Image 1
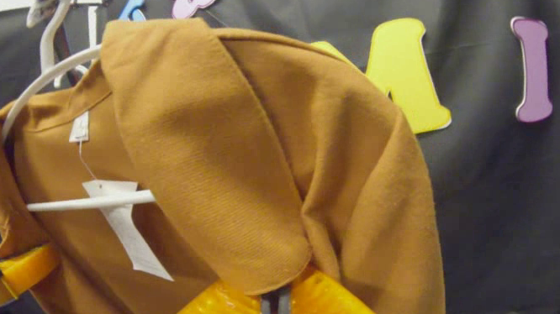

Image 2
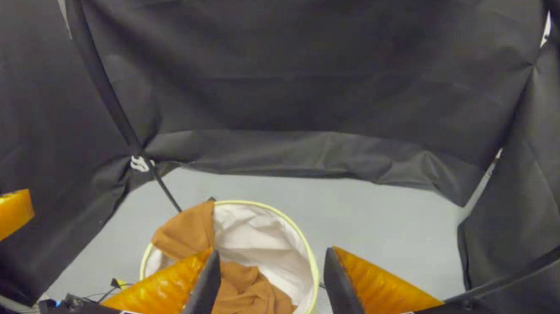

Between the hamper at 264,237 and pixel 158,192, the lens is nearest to the hamper at 264,237.
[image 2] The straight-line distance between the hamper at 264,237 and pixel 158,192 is 0.72 m.
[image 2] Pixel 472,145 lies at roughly 0.92 m from the camera.
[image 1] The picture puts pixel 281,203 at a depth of 0.12 m.
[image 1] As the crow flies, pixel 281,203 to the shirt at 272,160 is 0.02 m.
